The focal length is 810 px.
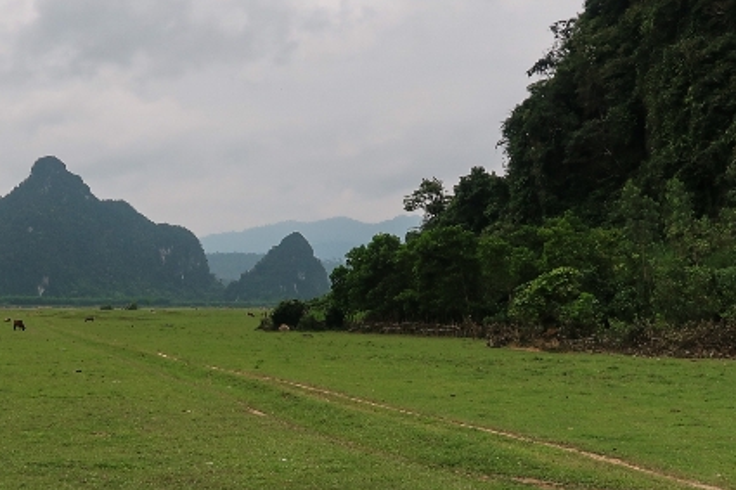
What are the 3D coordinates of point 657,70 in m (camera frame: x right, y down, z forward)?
(18.07, -11.52, 57.86)

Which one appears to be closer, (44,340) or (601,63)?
(44,340)

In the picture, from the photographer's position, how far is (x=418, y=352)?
37.2 m

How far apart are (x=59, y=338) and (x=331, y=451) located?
35.4m

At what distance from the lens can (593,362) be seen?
3159 cm

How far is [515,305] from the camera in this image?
139ft

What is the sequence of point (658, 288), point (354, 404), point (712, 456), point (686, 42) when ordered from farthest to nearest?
point (686, 42) → point (658, 288) → point (354, 404) → point (712, 456)

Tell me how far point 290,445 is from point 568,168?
177 ft

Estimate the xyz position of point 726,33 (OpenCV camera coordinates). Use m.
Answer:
(20.75, -12.83, 54.22)

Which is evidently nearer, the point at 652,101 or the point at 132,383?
the point at 132,383

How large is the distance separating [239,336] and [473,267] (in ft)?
48.6

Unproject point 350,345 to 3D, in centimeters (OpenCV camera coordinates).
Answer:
(-119, 513, 4264)

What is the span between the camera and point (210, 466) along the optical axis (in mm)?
12239

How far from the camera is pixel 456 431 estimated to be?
1589 cm

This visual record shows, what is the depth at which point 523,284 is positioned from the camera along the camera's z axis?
1835 inches

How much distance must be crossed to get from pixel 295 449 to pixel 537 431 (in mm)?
4877

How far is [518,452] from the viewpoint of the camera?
1382 cm

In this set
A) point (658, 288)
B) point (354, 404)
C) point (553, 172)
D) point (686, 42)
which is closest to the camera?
point (354, 404)

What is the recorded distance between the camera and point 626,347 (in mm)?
37124

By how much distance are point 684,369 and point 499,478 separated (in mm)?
18072

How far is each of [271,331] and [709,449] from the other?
4510 centimetres

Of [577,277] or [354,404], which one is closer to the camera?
[354,404]

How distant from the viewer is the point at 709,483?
12.3 metres
